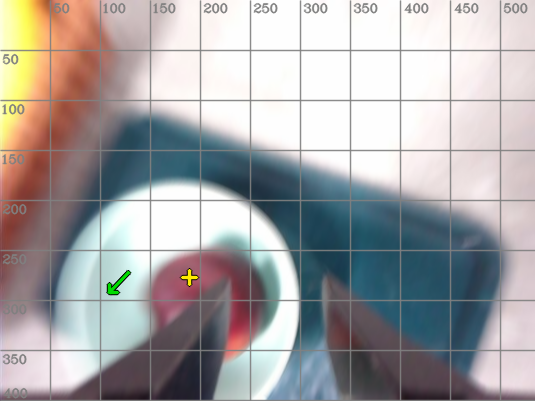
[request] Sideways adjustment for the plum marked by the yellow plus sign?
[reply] Left by 1.7 in.
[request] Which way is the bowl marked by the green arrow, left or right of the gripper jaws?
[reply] Left.
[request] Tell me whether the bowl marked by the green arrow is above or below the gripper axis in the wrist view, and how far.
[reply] Down by 2.2 in.
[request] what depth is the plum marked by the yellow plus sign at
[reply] ~7.5 in.
